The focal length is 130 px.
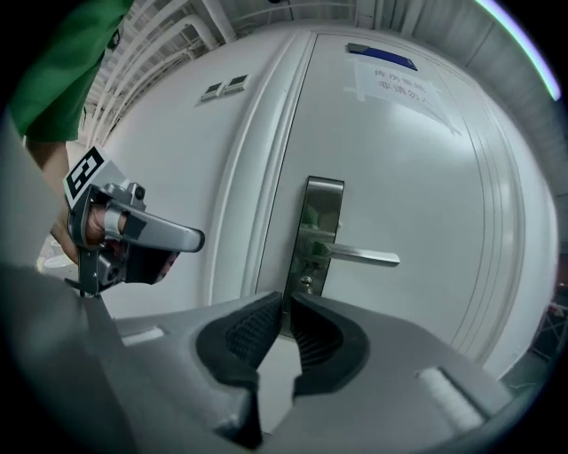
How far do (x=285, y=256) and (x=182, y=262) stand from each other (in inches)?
12.12

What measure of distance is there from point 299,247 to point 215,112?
1.614ft

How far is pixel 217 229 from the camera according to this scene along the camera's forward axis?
29.3cm

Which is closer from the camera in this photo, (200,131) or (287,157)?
(287,157)

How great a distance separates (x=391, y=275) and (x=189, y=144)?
0.652 m

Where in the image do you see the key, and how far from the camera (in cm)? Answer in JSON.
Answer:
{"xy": [306, 284], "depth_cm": 25.0}

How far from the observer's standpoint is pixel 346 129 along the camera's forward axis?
24.8cm

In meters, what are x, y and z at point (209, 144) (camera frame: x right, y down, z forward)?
(-0.220, -0.235, 0.325)

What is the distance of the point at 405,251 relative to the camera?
0.214 meters

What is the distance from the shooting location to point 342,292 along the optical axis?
0.783 feet

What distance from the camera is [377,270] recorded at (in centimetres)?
22.6

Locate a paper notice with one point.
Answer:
(396, 81)

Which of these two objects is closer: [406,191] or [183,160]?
[406,191]

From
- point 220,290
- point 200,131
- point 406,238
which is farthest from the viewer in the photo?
point 200,131

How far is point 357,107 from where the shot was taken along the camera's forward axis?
24.2 cm

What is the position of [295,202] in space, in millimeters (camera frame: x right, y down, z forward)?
(22, -45, 268)

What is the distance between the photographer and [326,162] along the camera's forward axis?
0.257m

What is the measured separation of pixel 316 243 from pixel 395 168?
0.231m

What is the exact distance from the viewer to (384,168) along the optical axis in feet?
0.749
